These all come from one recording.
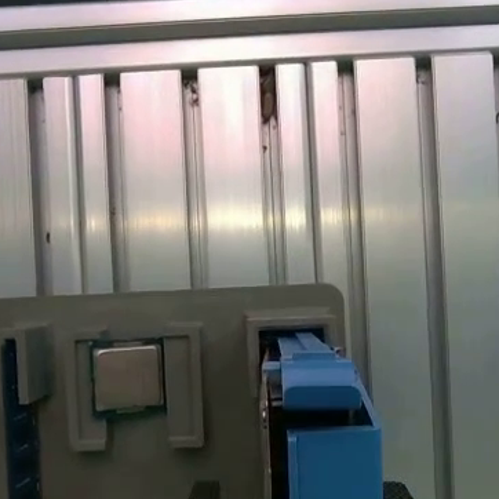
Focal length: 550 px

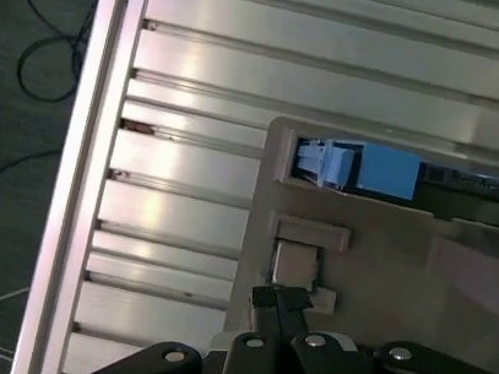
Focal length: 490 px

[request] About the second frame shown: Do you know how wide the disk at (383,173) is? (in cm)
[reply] approx. 2.6 centimetres
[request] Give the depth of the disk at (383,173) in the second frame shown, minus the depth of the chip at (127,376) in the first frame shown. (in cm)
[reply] -4.3 centimetres
